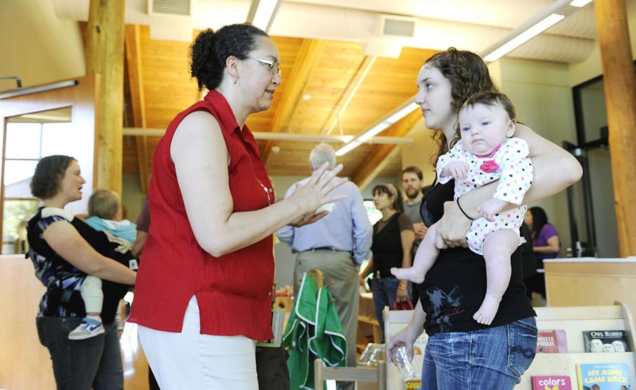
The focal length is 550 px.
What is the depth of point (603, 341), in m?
2.115
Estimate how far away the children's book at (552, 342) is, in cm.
210.5
